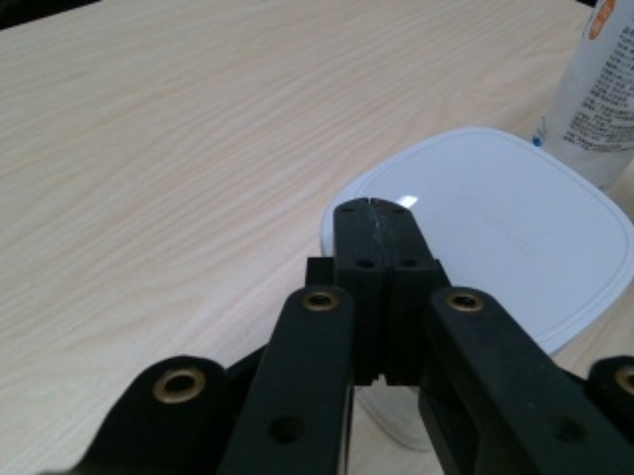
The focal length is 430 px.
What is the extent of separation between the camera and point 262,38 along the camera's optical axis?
400 millimetres

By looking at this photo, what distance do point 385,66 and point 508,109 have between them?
11.2 cm

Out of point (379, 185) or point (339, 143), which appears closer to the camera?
point (379, 185)

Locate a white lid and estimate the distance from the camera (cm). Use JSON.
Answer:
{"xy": [506, 222], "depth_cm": 11.0}

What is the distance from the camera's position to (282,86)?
35.7cm

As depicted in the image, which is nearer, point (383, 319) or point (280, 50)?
point (383, 319)

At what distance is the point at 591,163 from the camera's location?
0.24 m

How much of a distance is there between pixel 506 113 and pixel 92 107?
324mm

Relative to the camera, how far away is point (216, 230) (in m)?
0.27

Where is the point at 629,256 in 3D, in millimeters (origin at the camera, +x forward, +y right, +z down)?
(99, 75, 5)

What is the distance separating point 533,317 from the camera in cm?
9.4

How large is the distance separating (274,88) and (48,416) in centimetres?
27.0

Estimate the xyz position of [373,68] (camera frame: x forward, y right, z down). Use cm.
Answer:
(37.2, 5.0, -14.8)

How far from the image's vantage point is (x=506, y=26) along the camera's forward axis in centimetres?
42.0

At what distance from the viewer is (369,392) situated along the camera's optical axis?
0.660 feet

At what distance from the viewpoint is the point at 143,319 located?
23.2 cm

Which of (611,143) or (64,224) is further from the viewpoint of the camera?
(64,224)

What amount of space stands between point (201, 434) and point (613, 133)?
0.26 metres
